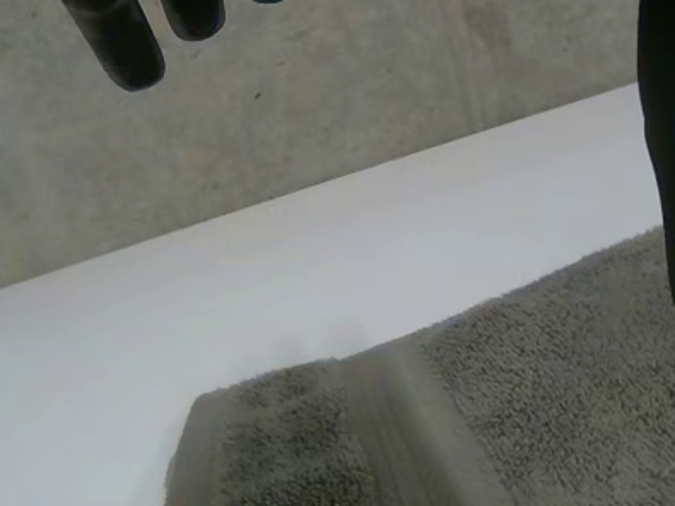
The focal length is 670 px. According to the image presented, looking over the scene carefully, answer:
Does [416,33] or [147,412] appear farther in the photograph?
[416,33]

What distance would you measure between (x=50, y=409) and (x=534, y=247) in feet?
0.971

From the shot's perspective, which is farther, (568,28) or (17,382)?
(568,28)

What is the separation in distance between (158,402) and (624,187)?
0.324 meters

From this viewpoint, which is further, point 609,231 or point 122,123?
point 122,123

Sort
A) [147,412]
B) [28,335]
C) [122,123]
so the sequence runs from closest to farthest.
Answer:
[147,412]
[28,335]
[122,123]

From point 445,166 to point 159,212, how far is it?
0.278 meters

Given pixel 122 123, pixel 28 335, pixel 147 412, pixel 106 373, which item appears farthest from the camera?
pixel 122 123

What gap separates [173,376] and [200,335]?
0.145 feet

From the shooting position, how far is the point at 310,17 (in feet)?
2.076

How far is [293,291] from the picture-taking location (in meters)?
0.447

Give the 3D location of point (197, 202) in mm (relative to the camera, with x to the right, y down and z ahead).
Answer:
(-135, -49, 670)

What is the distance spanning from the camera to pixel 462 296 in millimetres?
366

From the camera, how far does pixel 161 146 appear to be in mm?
649

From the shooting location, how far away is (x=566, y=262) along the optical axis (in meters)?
0.365

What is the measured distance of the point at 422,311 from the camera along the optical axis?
0.363 m

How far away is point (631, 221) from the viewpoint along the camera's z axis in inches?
15.29

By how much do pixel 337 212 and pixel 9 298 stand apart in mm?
307

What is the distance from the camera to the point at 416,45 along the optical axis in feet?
2.153

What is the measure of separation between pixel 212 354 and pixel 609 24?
21.48 inches

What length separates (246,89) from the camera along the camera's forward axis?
64.5 cm

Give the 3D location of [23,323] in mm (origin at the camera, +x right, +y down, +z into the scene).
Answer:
(-247, 56, 555)

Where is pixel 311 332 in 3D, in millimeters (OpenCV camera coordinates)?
(-14, 45, 384)
